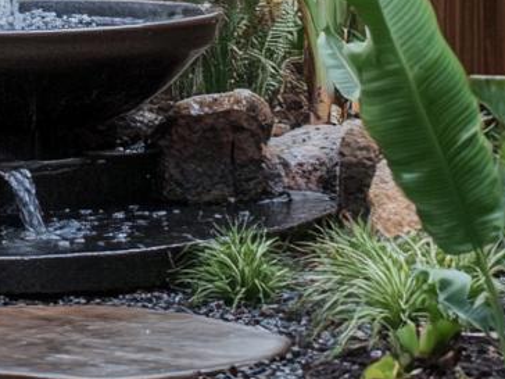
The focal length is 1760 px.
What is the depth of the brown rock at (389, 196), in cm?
489.8
